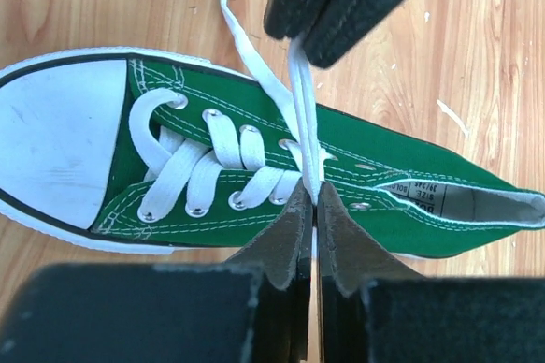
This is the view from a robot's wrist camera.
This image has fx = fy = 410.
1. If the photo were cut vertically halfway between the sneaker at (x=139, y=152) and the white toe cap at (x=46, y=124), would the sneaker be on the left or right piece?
right
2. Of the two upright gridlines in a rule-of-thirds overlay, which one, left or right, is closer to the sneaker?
left
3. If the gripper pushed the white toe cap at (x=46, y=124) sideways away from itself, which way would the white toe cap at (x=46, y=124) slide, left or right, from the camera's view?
left
